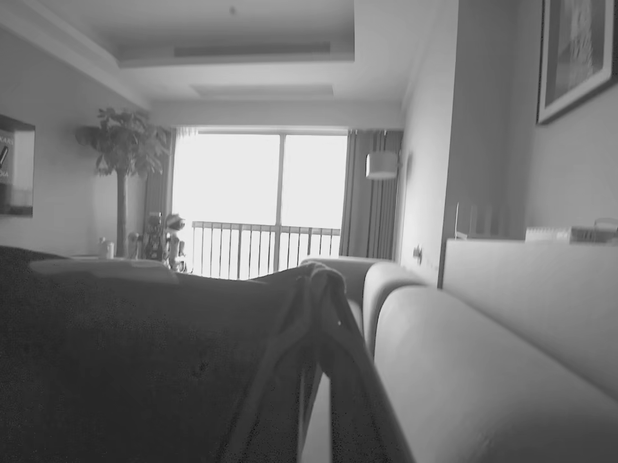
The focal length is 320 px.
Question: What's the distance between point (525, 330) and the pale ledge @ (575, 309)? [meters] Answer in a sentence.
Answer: The straight-line distance between point (525, 330) and the pale ledge @ (575, 309) is 0.19 m.

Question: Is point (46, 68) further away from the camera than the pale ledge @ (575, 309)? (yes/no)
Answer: Yes.

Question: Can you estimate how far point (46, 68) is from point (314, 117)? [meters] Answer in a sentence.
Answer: Going straight from point (314, 117) to point (46, 68) covers 2.15 m.

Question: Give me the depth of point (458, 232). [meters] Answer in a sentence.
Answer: The distance between the lens and point (458, 232) is 1.45 m.

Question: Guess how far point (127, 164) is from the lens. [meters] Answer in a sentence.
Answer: Relative to the camera, point (127, 164) sits at a depth of 2.68 m.

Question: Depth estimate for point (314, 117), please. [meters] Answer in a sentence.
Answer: In this image, the depth of point (314, 117) is roughly 3.12 m.

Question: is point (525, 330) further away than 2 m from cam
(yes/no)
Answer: No.

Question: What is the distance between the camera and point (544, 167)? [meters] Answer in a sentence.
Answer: The z-distance from the camera to point (544, 167) is 1.10 m.

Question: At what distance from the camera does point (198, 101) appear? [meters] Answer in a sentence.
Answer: Along the camera's viewing axis, point (198, 101) is 3.28 m out.

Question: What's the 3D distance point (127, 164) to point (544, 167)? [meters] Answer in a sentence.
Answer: The distance from point (127, 164) to point (544, 167) is 2.85 m.

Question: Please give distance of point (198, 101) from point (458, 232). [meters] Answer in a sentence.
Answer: The vector from point (198, 101) to point (458, 232) has a length of 2.91 m.

